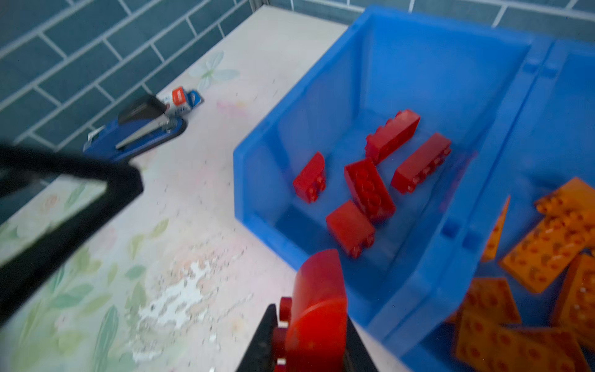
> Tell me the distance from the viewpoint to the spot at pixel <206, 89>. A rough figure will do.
Looks like 40 cm.
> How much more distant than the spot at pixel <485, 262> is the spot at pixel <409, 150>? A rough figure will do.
7 cm.
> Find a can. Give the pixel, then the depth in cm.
I can't spot any can.
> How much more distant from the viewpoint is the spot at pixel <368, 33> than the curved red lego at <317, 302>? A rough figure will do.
The spot at pixel <368, 33> sits 16 cm further back.
